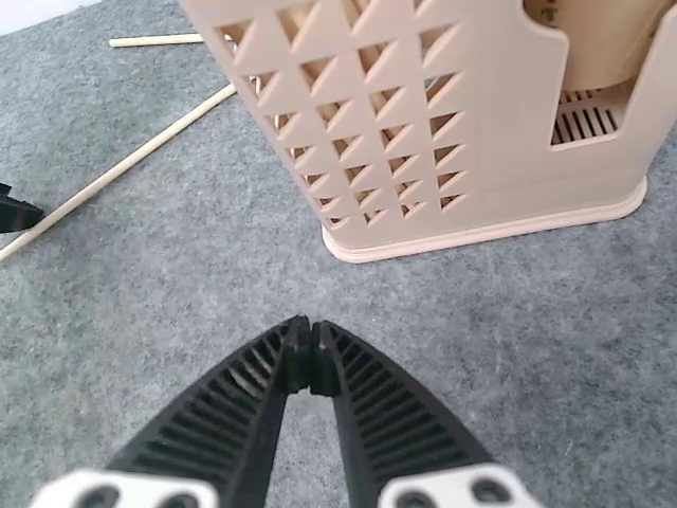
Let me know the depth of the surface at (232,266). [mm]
244 mm
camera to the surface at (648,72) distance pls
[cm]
13.9 cm
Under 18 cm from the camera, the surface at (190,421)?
Yes
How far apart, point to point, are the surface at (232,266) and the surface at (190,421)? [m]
0.157 m
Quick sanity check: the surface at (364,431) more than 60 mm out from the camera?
Yes
